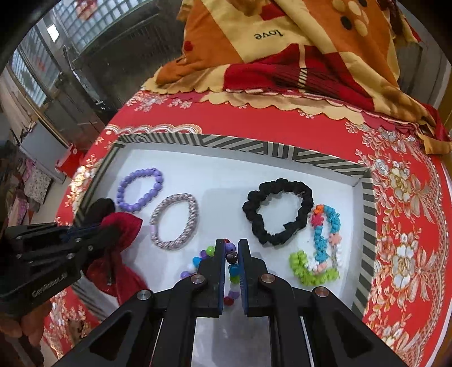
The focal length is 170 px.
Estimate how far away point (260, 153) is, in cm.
17.3
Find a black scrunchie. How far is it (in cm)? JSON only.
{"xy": [250, 208], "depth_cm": 16.3}
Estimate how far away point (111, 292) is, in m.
0.13
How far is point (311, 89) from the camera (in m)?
0.23
